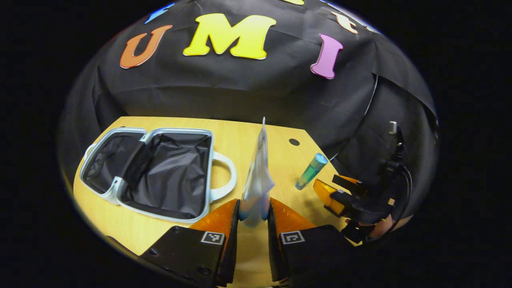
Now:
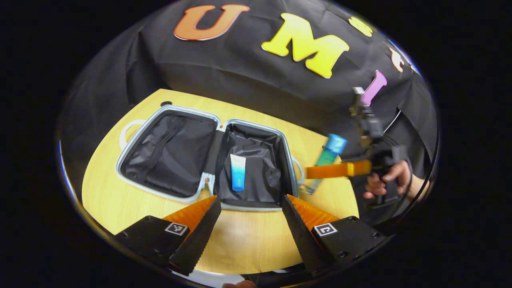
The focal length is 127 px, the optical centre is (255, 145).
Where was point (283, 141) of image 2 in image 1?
[211, 141]
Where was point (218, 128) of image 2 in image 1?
[141, 139]
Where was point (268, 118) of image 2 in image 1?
[215, 123]
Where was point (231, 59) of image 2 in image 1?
[163, 74]
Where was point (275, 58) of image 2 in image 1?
[199, 59]
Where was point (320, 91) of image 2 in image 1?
[259, 75]
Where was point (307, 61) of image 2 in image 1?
[231, 49]
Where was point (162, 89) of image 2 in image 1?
[121, 117]
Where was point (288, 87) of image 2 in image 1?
[221, 82]
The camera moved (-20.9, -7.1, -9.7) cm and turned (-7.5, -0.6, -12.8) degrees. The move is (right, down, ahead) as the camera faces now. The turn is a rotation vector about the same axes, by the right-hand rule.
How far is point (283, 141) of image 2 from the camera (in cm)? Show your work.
In image 1: (211, 141)
Lens distortion: small
Corrected for the turn = (211, 141) rotated by (7.5, 0.6, 12.8) degrees = (216, 115)
Parallax in x = 216 - 283 = -67 px
Pixels from centre = 216 - 255 = -39 px
Depth = (focal length × move right - pixels from centre × move ahead) / parallax = (127 × (-20.9) - (-39) × (-9.7)) / (-67) = (-2654.3 - 378.3) / (-67) = -3032.6 / (-67) = 45.3 cm
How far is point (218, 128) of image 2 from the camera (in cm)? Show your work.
In image 1: (141, 139)
Lens distortion: too large to triangulate
Depth ≈ 35.5 cm
